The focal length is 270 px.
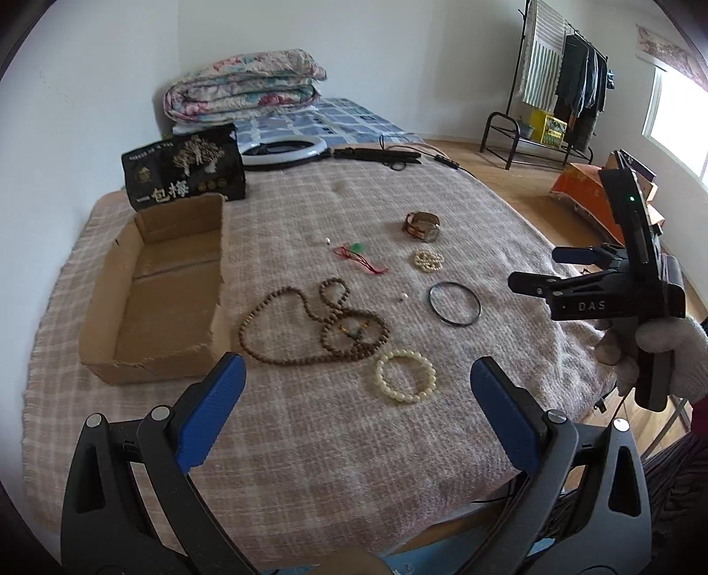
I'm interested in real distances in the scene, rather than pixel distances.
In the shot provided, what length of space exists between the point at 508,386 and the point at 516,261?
38.5cm

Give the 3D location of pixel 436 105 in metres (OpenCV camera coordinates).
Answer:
(0.623, -1.334, 1.718)

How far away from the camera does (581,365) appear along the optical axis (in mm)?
256

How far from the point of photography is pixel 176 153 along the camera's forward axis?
367 mm

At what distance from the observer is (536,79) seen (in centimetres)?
126.2

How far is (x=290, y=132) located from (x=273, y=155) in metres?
0.40

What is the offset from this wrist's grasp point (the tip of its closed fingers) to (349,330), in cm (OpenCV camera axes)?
(-0.6, 2.0, 15.8)

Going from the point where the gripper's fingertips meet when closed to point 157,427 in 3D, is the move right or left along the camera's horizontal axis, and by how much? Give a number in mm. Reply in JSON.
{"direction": "left", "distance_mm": 59}

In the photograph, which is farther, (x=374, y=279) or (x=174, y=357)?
(x=374, y=279)

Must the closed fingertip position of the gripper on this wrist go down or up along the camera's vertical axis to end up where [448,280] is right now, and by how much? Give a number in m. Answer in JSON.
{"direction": "up", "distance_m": 0.033}

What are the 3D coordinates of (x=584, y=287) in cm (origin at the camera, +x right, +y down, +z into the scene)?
(16.2, 0.6, 14.1)

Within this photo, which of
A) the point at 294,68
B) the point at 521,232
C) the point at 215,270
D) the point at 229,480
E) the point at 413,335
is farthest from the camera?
the point at 294,68

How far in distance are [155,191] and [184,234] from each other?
0.430 feet

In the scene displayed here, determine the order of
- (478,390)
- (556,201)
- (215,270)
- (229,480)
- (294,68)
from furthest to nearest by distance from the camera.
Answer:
(556,201) > (294,68) > (215,270) > (229,480) > (478,390)

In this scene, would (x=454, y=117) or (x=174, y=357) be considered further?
(x=454, y=117)

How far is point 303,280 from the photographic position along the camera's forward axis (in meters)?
0.33

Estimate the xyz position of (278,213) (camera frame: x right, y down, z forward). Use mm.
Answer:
(-128, -109, 434)

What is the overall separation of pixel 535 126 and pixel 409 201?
209.2 cm

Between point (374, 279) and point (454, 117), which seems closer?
point (374, 279)

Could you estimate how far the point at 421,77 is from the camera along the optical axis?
4.998 ft

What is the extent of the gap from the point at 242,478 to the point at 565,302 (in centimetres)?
28.5

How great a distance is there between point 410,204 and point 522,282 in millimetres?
312

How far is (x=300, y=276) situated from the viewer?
1.100 ft

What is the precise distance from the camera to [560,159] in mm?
2191

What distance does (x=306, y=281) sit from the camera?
0.33 meters

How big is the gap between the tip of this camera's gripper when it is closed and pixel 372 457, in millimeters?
137

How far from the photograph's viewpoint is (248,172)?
55.1cm
